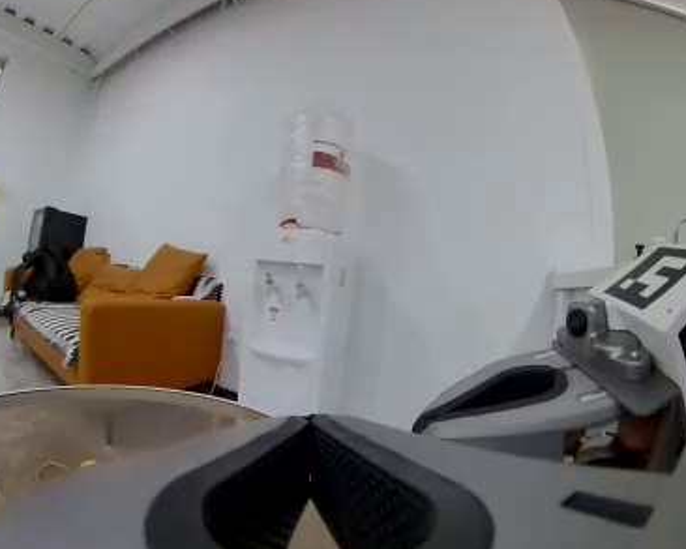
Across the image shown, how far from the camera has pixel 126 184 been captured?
171.9cm

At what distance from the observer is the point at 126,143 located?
1.791 m

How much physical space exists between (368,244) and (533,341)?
0.716 metres

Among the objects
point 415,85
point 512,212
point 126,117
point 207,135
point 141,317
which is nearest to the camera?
point 141,317

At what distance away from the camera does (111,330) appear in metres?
0.770

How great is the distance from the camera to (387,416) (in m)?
1.049

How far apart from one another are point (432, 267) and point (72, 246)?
279.7cm

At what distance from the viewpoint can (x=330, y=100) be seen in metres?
1.239

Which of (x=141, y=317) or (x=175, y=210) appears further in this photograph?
(x=175, y=210)

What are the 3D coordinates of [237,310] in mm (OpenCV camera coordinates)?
(-511, 176, 1300)

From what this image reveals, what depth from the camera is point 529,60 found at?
3.194 feet

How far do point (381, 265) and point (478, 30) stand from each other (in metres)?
1.226

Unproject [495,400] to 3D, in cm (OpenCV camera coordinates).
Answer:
(10.3, 8.3, 17.1)

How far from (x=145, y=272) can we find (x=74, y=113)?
8.722 ft

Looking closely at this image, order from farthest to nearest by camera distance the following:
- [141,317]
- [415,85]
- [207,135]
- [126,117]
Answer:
1. [126,117]
2. [207,135]
3. [415,85]
4. [141,317]

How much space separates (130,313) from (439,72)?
1.615 meters

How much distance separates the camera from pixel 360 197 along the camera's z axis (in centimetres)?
115.6

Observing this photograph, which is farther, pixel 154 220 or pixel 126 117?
pixel 126 117

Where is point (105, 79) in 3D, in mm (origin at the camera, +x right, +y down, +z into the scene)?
(-2604, -2243, 2131)

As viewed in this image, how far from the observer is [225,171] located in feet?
4.581

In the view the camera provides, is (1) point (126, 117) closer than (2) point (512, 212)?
No

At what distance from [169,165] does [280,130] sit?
2.785 feet

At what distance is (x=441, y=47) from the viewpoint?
43.03 inches
